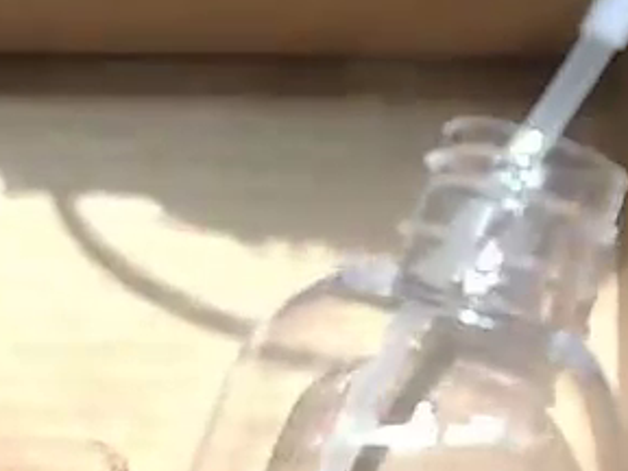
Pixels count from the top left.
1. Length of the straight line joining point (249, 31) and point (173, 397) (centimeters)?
It's about 4.7 centimeters.
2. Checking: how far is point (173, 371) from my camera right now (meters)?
Somewhere near 0.126 meters.
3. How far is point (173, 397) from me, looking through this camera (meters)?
Depth: 0.126 meters.
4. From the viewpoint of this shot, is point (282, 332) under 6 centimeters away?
No.
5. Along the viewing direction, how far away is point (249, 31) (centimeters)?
Approximately 12.2 centimeters.
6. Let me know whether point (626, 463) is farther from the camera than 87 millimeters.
Yes.
